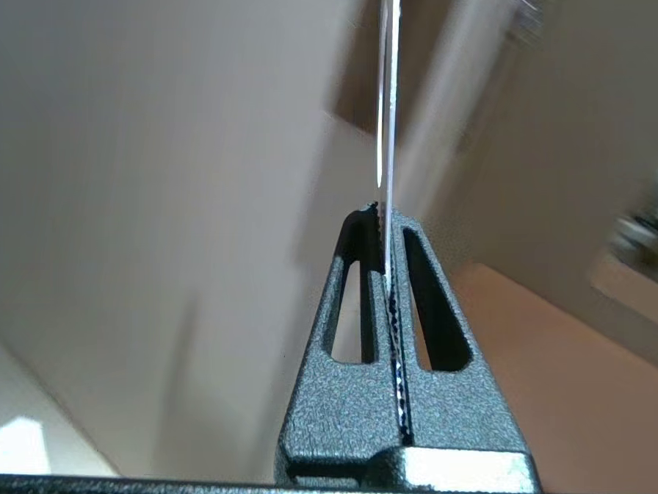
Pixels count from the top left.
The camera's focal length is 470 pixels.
From the camera, how far is the spot at <39, 102>? [inches] About 28.5in
From the camera, how far is the spot at <551, 59>? [inches] About 32.3in
From the camera, how far is the spot at <420, 14>? [inches] About 13.5in
From the camera, how far is the spot at <307, 23>? [inches] About 16.4in
From the camera, how far is the spot at <185, 468>? [inches] About 30.0in
